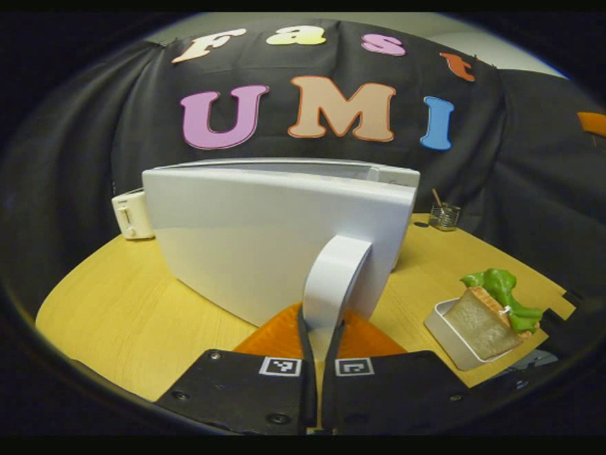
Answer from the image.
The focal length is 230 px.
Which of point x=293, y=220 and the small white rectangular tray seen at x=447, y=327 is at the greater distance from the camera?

small white rectangular tray seen at x=447, y=327

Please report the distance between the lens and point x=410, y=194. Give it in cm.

10.1

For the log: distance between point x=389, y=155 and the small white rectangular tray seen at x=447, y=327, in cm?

64.8

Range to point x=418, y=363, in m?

0.062

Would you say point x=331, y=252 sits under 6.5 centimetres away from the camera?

Nope.

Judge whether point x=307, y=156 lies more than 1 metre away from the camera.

Nope.

